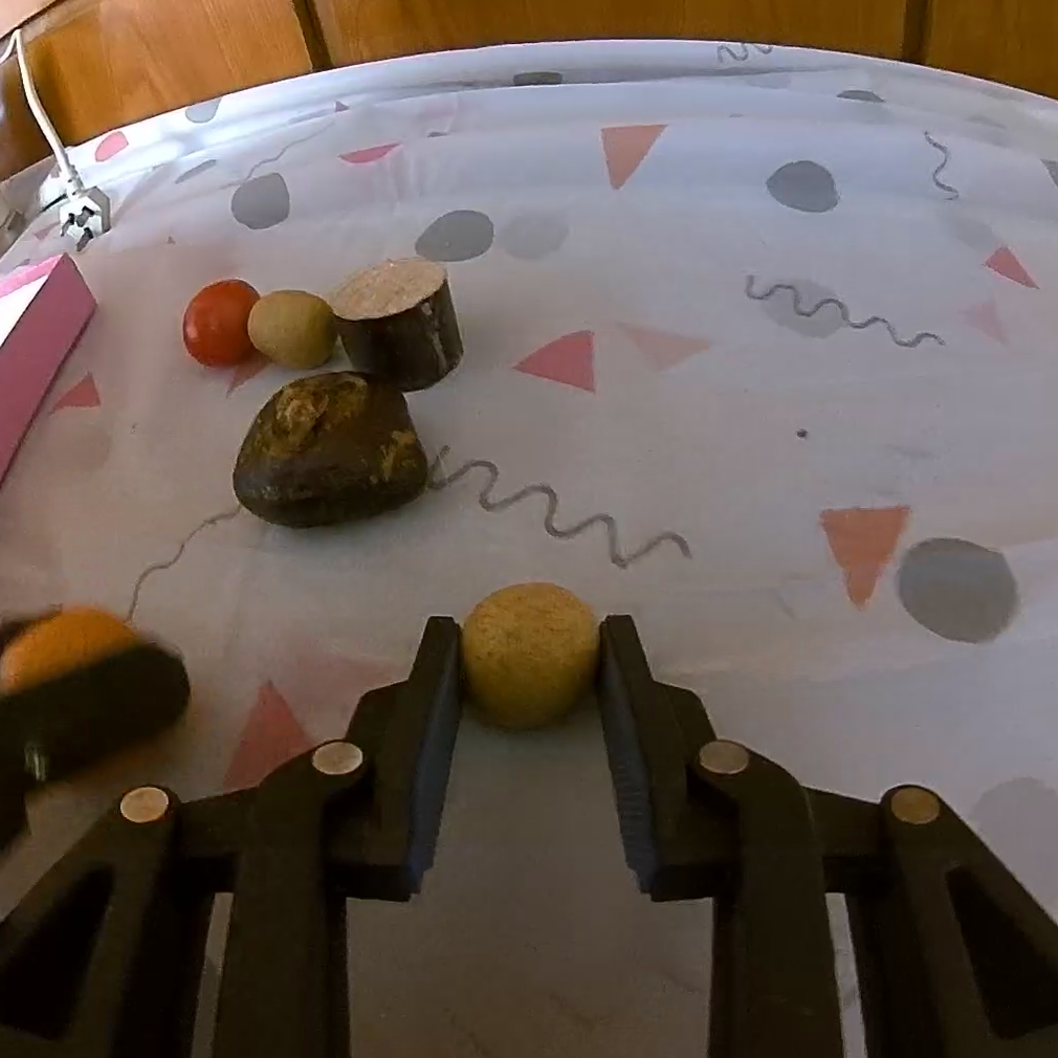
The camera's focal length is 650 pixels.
the patterned cloth located at x=909, y=414 to the tan round fruit located at x=532, y=667 straight line: 12.4 cm
the tan round fruit located at x=532, y=667 physical width: 2.3 cm
depth to the tan round fruit located at x=532, y=667: 10.4 cm
